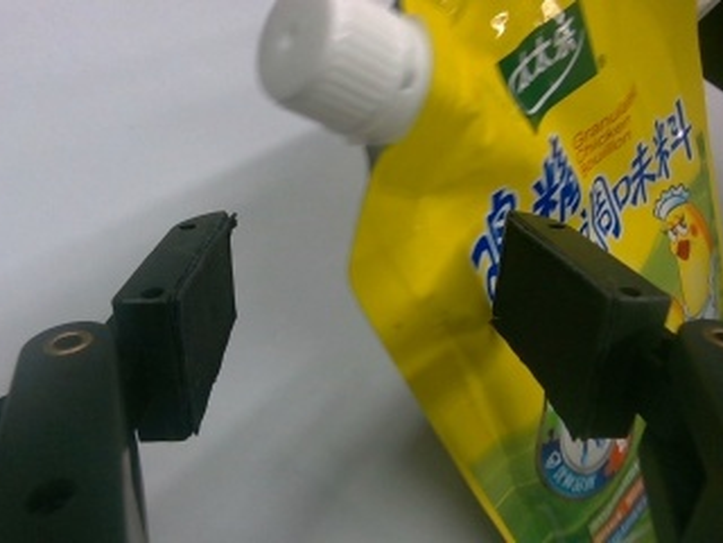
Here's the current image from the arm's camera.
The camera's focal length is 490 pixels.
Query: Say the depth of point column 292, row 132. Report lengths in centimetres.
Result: 24.3
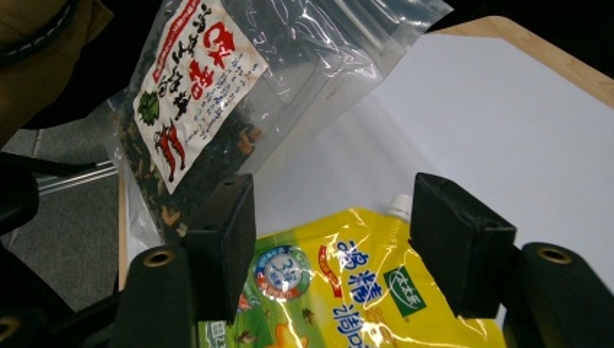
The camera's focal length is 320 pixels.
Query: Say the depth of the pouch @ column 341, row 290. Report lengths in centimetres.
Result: 22.9
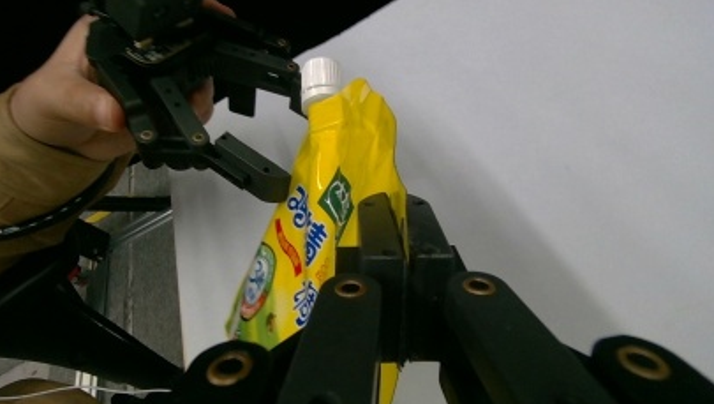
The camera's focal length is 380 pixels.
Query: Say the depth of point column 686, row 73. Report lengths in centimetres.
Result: 24.4
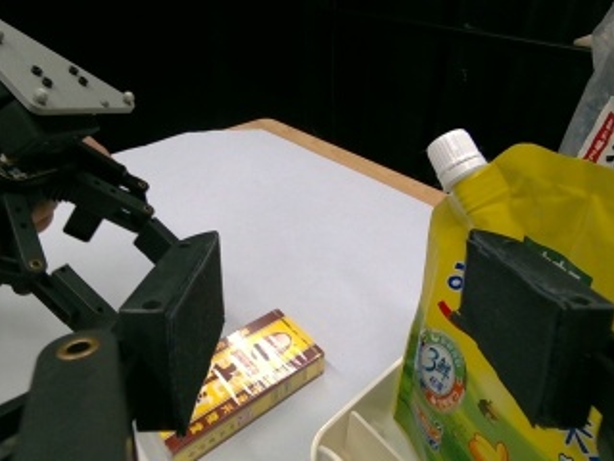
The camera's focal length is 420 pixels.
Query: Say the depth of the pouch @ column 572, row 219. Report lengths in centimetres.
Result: 14.2
